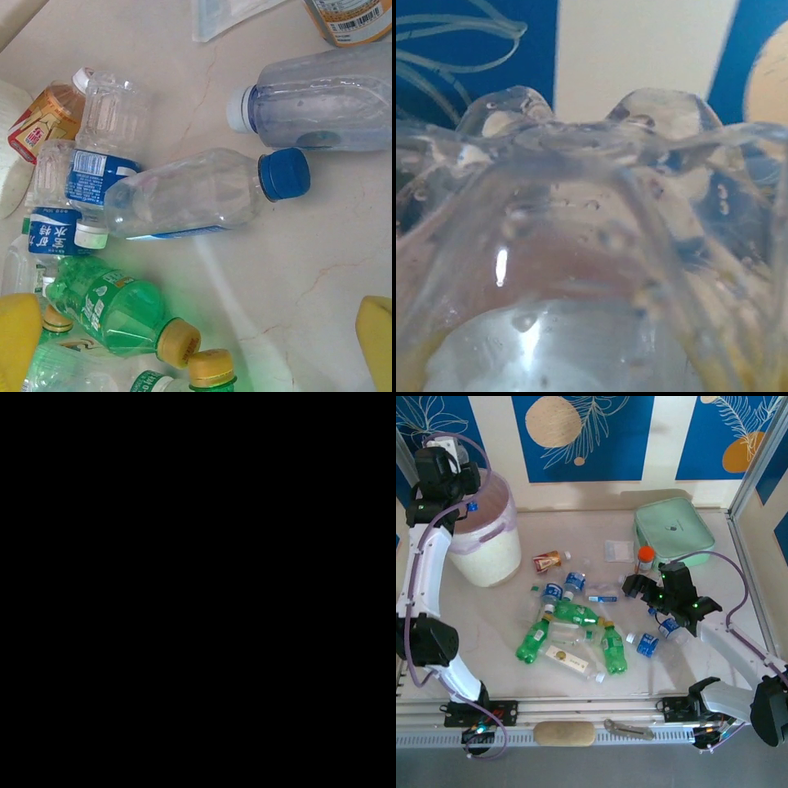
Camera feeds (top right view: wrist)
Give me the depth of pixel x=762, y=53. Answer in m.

I'd estimate 0.328 m.

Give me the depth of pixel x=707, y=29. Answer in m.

I'd estimate 0.316 m.

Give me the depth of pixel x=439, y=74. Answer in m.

I'd estimate 0.345 m.

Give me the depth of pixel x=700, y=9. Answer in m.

I'd estimate 0.307 m.

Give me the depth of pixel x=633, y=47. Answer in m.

I'd estimate 0.327 m.

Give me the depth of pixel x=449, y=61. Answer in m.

I'd estimate 0.338 m.

